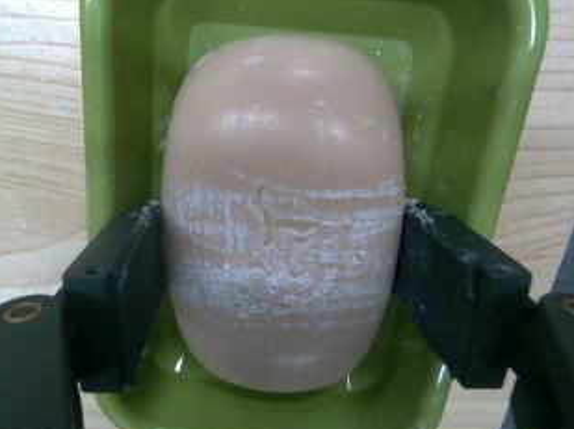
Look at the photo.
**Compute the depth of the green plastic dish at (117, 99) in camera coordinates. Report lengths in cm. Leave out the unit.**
8.9

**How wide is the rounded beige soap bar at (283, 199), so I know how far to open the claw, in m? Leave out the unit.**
0.048

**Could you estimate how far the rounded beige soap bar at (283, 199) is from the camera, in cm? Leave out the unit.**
7.4

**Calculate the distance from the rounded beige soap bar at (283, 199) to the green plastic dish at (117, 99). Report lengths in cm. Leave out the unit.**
4.5

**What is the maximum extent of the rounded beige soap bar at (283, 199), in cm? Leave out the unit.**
7.3

